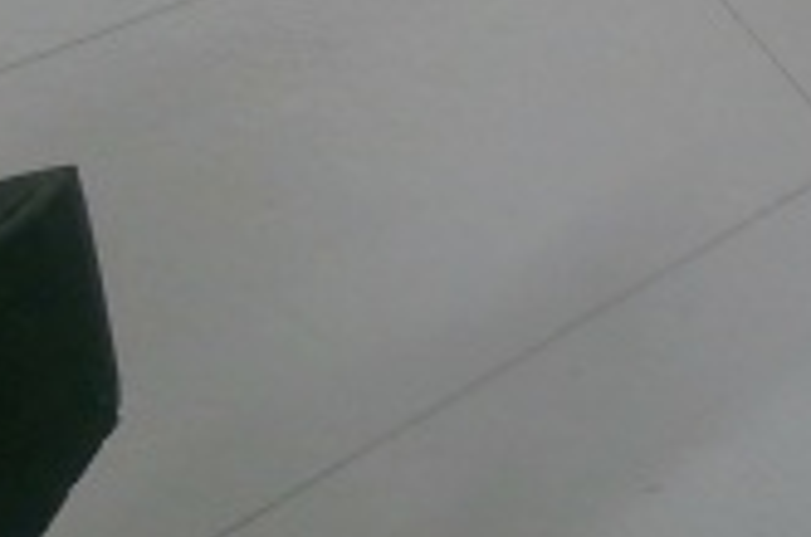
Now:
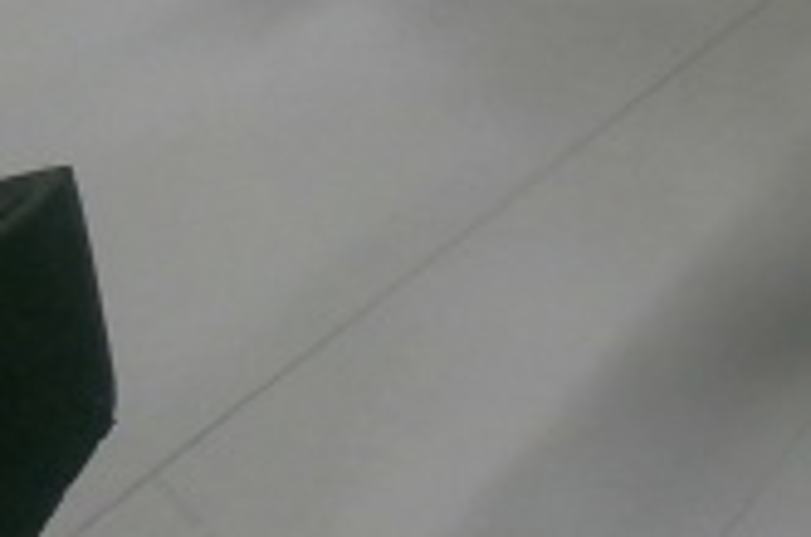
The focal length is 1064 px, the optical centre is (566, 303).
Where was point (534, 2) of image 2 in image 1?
out of view
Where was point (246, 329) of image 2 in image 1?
out of view
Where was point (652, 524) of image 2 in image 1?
out of view
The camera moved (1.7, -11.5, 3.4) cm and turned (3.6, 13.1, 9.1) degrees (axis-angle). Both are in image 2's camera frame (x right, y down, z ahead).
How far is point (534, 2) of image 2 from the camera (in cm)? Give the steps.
Match in image 1: out of view, so can't triangulate
Depth ≈ 30.8 cm
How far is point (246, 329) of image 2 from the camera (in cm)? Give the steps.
Match in image 1: out of view, so can't triangulate
Depth ≈ 22.6 cm
